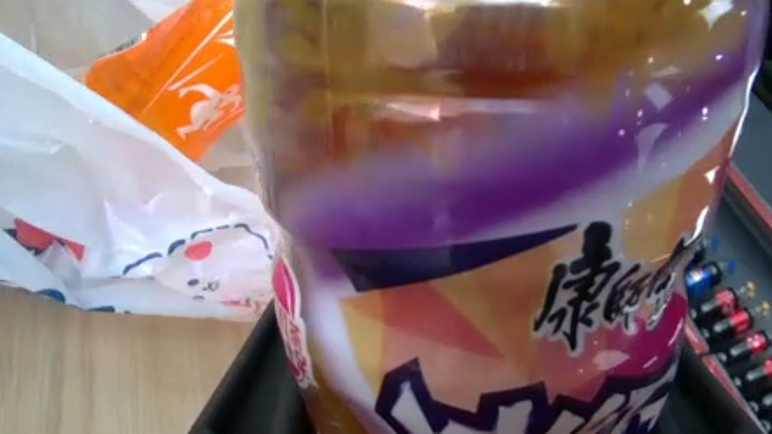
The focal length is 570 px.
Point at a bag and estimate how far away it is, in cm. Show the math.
Pixel: (16, 177)
Edge pixels: (0, 281), (85, 87)
Span in pixels = √((85 − 0)² + (281 − 87)²) = 212 px
True span ≈ 6.7 cm
Depth = focal length × true span ÷ span in pixels = 570 × 6.7 ÷ 212 = 18.0 cm
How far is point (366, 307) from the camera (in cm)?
6.8
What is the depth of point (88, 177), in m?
0.20
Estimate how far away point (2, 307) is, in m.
0.21
